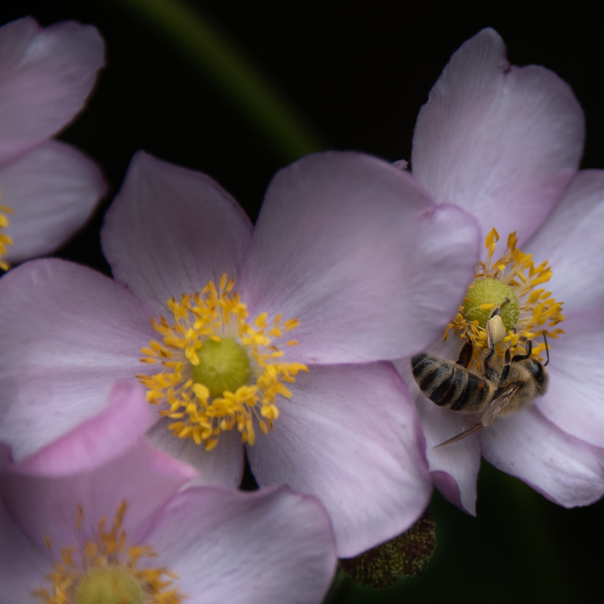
<question>Set the gripper width for the pink petal at (357,260): how wide is it, in cm? Leave out the unit.</question>
<answer>2.3</answer>
<question>How long is the round green flower bud at (395,556), as best you can tell, in cm? Leave out the unit.</question>
<answer>1.0</answer>
<question>Range to the round green flower bud at (395,556), in cm? Leave out the unit.</question>
<answer>15.4</answer>
<question>how far is the round green flower bud at (395,556) from the honeybee at (486,388) in real life
I need it in cm. Leave out the unit.</question>
<answer>2.1</answer>
